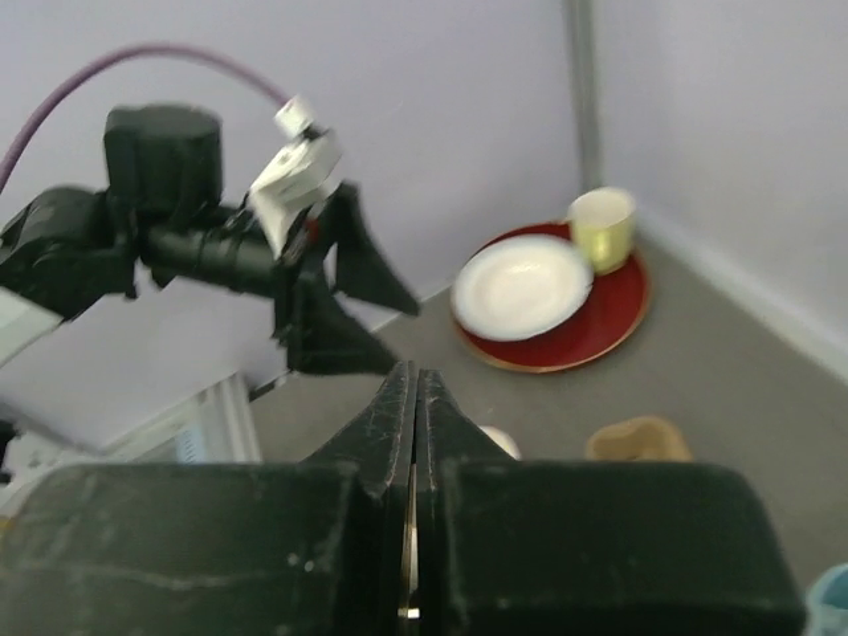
What gripper opening do I need for the cup @ (602, 212)?
A. 20.6 in
B. 11.2 in
C. 3.3 in
D. 6.1 in
Answer: C. 3.3 in
How long is the cup @ (602, 212) in reality?
A. 1.6 in
B. 2.8 in
C. 8.6 in
D. 4.9 in
Answer: D. 4.9 in
So how far is the cup @ (602, 212) from the red plate @ (614, 310)?
A. 5.7 in
B. 2.9 in
Answer: A. 5.7 in
